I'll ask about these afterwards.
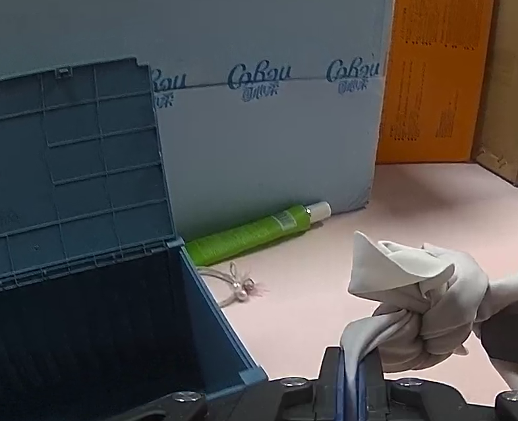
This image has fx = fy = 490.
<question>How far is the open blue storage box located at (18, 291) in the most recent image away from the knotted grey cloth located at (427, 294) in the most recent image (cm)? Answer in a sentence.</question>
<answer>Between the open blue storage box located at (18, 291) in the most recent image and the knotted grey cloth located at (427, 294) in the most recent image, the distance is 19.8 cm.</answer>
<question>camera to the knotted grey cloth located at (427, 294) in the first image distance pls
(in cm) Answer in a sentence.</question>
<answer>The distance between the camera and the knotted grey cloth located at (427, 294) in the first image comes out to 14.4 cm.</answer>
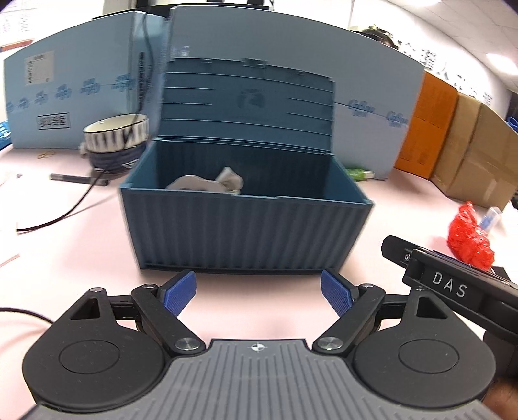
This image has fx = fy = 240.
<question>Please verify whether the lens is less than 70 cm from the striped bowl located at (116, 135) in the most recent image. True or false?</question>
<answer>true</answer>
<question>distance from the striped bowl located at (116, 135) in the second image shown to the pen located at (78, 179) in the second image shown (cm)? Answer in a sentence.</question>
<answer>The direct distance between the striped bowl located at (116, 135) in the second image shown and the pen located at (78, 179) in the second image shown works out to 11.0 cm.</answer>
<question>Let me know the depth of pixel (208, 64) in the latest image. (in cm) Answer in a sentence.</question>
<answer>The estimated depth of pixel (208, 64) in the latest image from the camera is 23.8 cm.</answer>
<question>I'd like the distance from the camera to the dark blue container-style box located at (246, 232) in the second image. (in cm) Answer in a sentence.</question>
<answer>The distance between the camera and the dark blue container-style box located at (246, 232) in the second image comes out to 20.4 cm.</answer>
